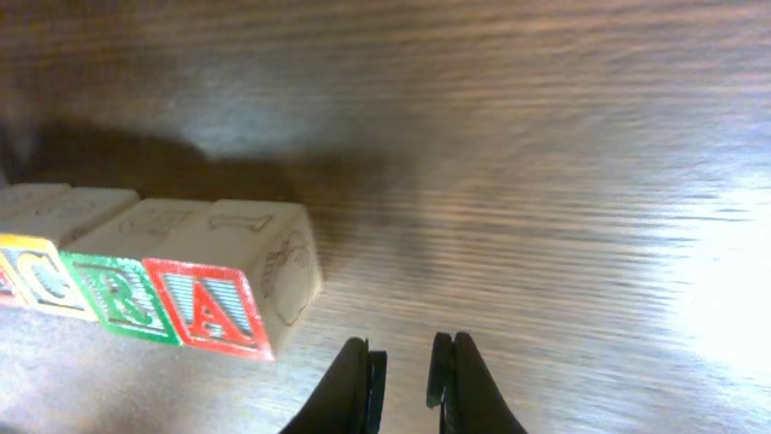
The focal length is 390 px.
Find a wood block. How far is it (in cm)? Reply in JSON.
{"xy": [65, 216], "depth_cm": 11.4}
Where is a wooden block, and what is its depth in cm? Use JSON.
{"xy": [22, 197], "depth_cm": 13.0}
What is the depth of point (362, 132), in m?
0.09
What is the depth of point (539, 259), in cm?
9.7
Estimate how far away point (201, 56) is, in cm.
9.7
